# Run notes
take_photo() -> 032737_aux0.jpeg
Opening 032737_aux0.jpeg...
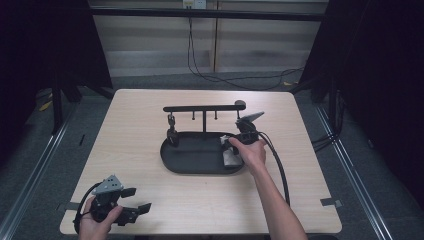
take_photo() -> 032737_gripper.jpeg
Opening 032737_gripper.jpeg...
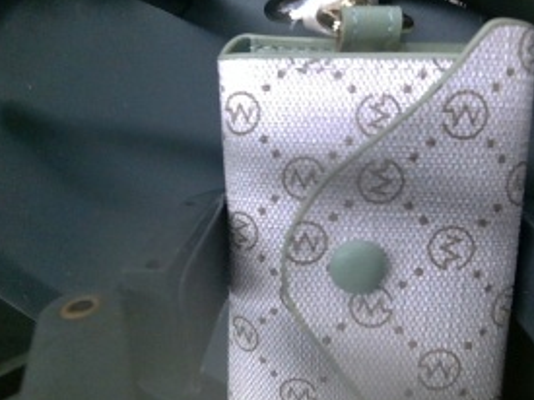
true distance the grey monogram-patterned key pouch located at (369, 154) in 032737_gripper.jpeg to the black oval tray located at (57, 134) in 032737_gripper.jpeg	6.1 inches.
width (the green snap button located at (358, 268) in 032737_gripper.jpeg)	0.4 inches.
